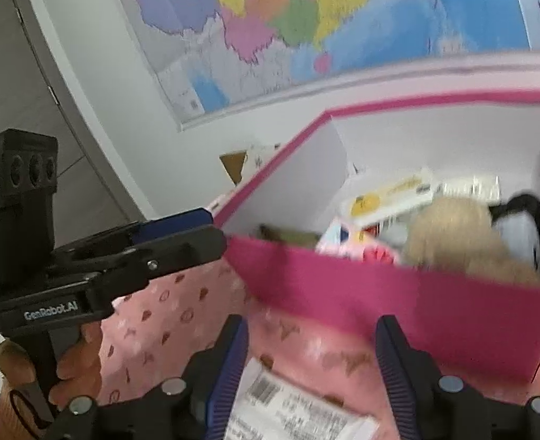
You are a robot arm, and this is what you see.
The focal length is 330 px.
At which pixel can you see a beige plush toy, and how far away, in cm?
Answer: (461, 232), 18.7 cm
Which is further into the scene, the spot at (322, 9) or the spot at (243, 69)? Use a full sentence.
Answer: Between the spot at (322, 9) and the spot at (243, 69), the object deeper in the scene is the spot at (243, 69).
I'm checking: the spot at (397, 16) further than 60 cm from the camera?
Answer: No
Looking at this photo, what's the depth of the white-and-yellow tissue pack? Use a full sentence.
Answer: The white-and-yellow tissue pack has a depth from the camera of 33.9 cm.
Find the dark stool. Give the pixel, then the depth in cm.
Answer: This photo doesn't show any dark stool.
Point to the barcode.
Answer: (262, 389)
